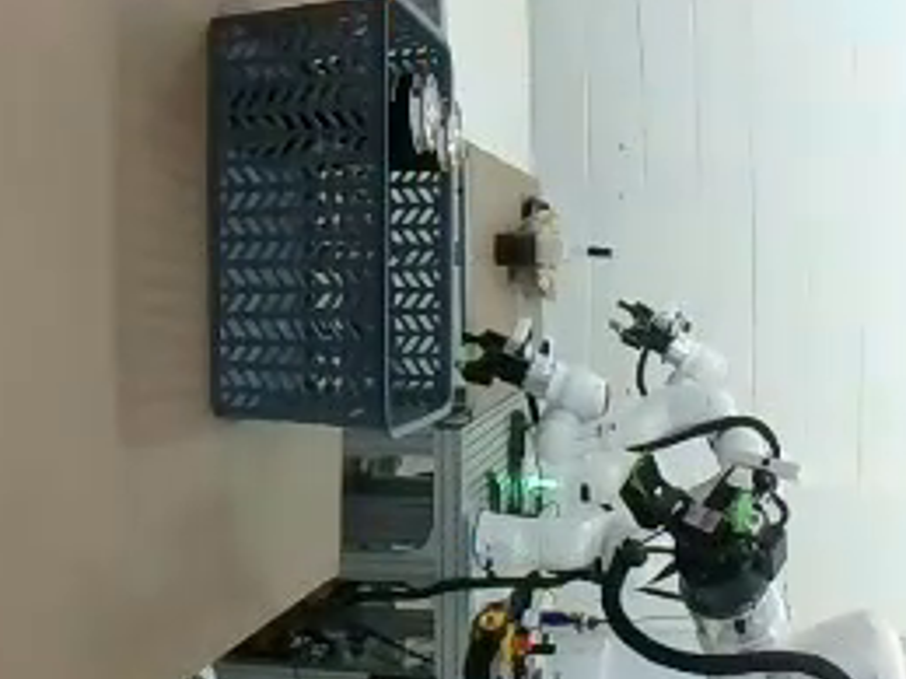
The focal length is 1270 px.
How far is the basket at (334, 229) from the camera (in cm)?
83.2
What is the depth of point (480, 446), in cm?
281.4
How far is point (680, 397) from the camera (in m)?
3.19
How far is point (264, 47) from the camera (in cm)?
81.2
